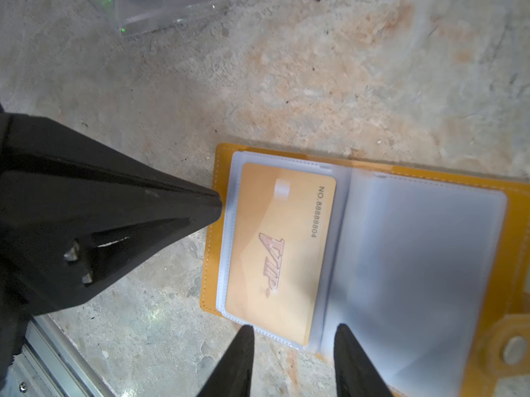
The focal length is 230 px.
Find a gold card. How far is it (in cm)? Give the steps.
Location: (275, 240)
Opposite edges: (263, 328), (290, 170)
Apparent size = sqrt((290 - 263)^2 + (328 - 170)^2) = 160 px
Real size: about 8.6 cm
Distance from the camera = focal length * real size / apparent size = 230 * 8.6 / 160 = 12.4 cm
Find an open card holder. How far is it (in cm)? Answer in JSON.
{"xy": [524, 204], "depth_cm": 9.7}
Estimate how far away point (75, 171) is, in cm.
8.8
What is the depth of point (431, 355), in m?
0.108
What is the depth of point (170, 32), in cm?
16.4
